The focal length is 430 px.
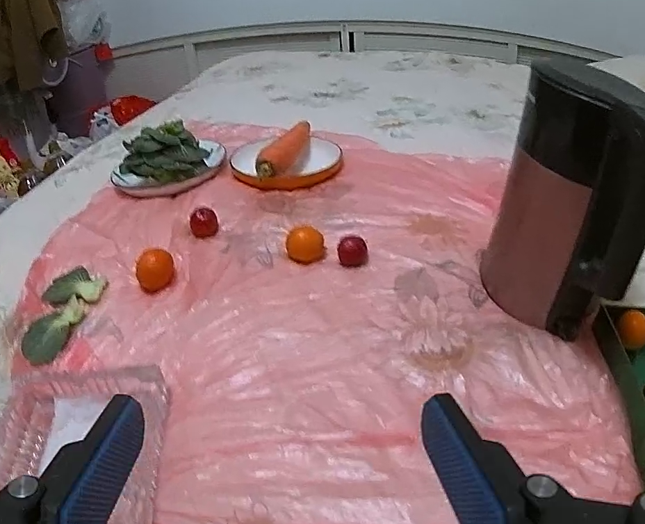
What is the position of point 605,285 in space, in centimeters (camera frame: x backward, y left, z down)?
(-28.3, -22.2, 1.5)

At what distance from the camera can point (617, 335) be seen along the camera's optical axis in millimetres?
312

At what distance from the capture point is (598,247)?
1.031 feet

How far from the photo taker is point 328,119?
0.82 metres

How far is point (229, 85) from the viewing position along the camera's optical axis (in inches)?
43.69

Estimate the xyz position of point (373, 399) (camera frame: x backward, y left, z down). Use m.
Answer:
(-0.301, -0.039, 0.100)

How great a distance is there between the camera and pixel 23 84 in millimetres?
1422

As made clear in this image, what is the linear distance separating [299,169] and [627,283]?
1.541 feet

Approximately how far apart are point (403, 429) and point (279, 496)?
0.319 feet

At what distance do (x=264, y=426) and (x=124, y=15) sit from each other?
7.702 ft

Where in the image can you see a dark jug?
(573, 207)

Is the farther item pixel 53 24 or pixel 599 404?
pixel 53 24

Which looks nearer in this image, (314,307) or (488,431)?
(488,431)

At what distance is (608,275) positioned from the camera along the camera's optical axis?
0.910ft

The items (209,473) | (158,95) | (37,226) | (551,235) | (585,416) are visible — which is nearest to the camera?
(209,473)

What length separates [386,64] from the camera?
1259 mm

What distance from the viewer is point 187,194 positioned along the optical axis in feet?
1.91

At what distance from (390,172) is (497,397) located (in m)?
0.39
